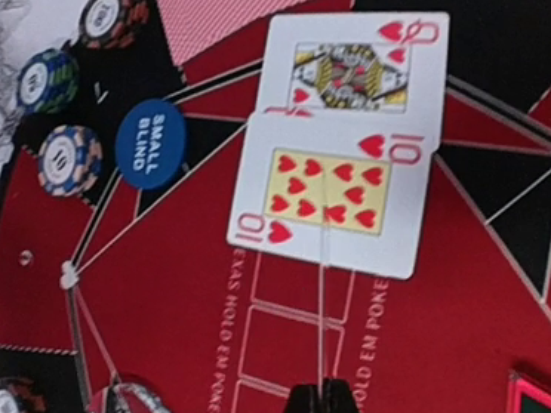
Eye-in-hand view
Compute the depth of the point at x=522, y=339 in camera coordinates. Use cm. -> The depth is 18.3cm.
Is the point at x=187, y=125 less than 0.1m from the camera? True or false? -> False.
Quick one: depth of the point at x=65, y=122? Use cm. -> 30.2cm from the camera.
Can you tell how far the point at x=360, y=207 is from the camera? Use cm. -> The camera is 21.7cm from the point at x=360, y=207.
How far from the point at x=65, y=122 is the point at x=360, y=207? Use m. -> That's roughly 0.196m.
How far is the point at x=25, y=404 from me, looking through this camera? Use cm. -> The point at x=25, y=404 sits about 28.2cm away.
